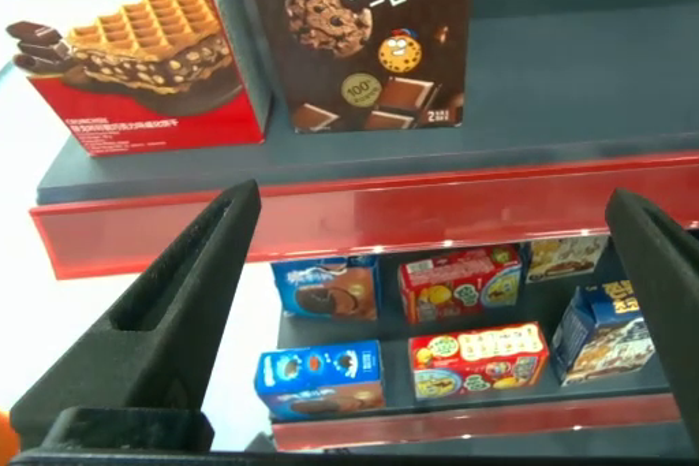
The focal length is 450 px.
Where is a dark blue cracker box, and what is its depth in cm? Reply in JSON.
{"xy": [329, 287], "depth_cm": 54.1}
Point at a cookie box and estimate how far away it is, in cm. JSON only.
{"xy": [477, 361], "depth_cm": 46.0}
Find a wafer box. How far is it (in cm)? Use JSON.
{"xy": [126, 56], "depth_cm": 18.7}
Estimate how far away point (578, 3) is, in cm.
29.5
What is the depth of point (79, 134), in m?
0.216
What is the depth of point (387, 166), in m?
0.215
